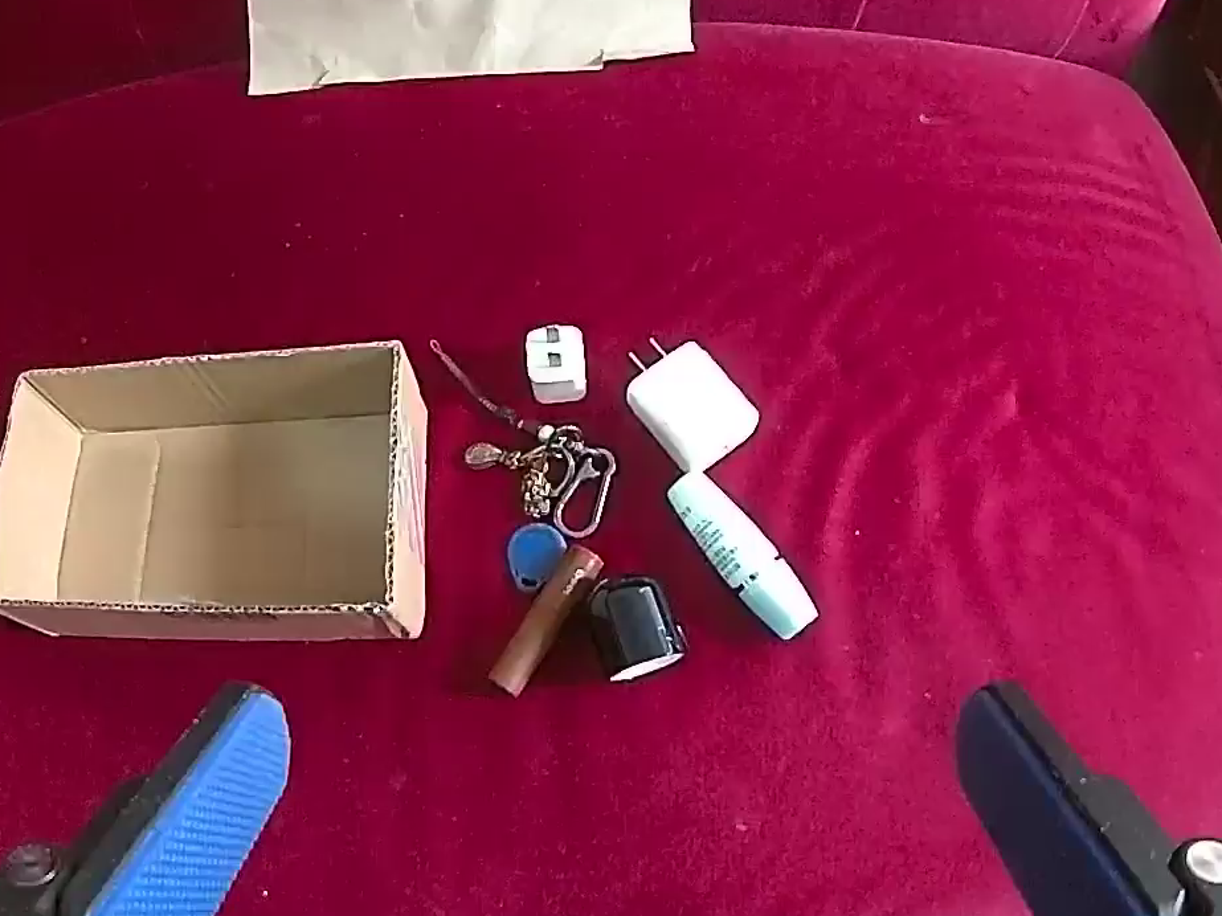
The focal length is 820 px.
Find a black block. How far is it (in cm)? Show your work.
Pixel: (634, 626)
Edges: (617, 578), (651, 674)
Size in pixels = √((651 − 617)² + (674 − 578)²) = 102 px
Actual size ≈ 4.3 cm
Distance = focal length × actual size / size in pixels = 820 × 4.3 / 102 = 34.6 cm
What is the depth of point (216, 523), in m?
0.362
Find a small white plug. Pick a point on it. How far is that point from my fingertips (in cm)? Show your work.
Where the fingertips would meet: pixel (637, 677), depth ≈ 12.9 cm
Small white plug: pixel (556, 362), depth ≈ 37.3 cm
Forward = object depth − fingertip depth = 37.3 − 12.9 = 24.4 cm
Right of the fingertips ≈ -3.5 cm
Down from the fingertips ≈ -7.8 cm
Total distance = √(forward² + right² + down²) = √(24.4² + (-3.5)² + (-7.8)²) = 25.9 cm
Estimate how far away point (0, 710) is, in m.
0.318
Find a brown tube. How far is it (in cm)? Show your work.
Pixel: (544, 616)
Edges: (499, 689), (590, 552)
Size in pixels = √((590 − 499)² + (689 − 552)²) = 164 px
Actual size ≈ 7.2 cm
Distance = focal length × actual size / size in pixels = 820 × 7.2 / 164 = 36.0 cm
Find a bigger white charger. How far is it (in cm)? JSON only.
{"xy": [691, 404], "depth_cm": 37.3}
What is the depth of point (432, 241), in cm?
43.0
